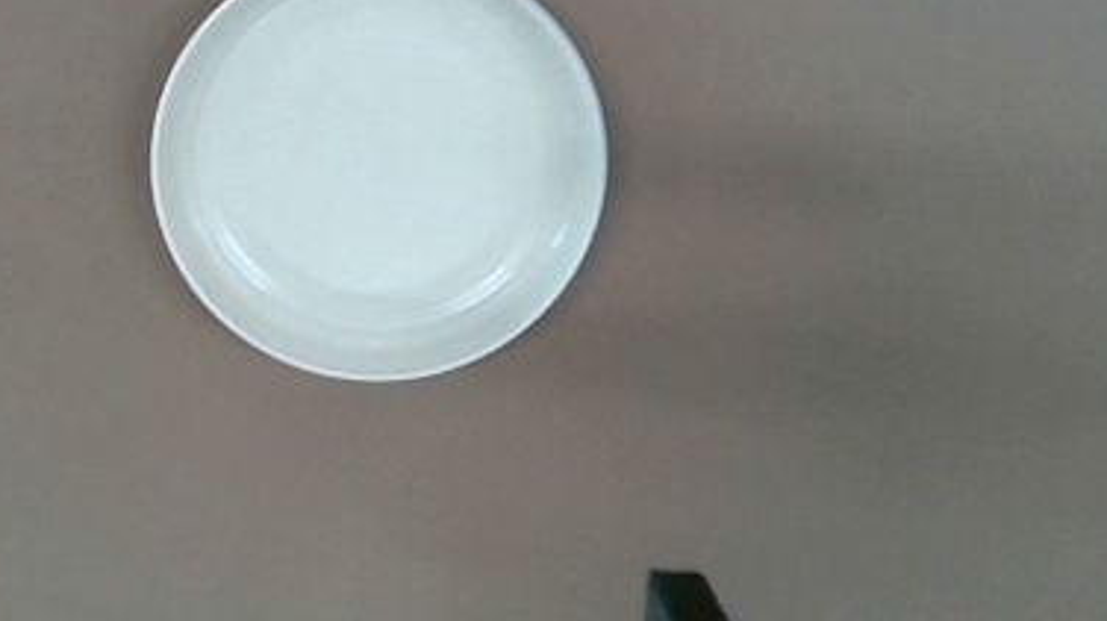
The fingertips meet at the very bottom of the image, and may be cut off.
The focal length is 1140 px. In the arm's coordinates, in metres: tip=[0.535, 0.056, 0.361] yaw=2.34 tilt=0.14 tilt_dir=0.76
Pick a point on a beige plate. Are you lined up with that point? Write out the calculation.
Beige plate: pixel (375, 160)
Where the gripper would land: (364, 116)
Offset right in the image ≈ 0.005 m
Offset up in the image ≈ -0.020 m
Image right, in the arm's axes = (cos(yaw), sin(yaw)) = (cos(2.34), sin(2.34)) = (-0.696, 0.718)
Image up, in the arm's axes = (-sin(yaw), cos(yaw)) = (-0.718, -0.696)
Move = offset right · image right + offset up · image up = 0.005 · (-0.696, 0.718) + (-0.020) · (-0.718, -0.696) = (0.011, 0.018) m
New position = tip + move = (0.535, 0.056) + (0.011, 0.018) = (0.546, 0.074) m
Length of the move = √(0.011² + 0.018²) = 0.021 m
Lined up (within 0.02 m)? 0.021 ≥ 0.02, so no
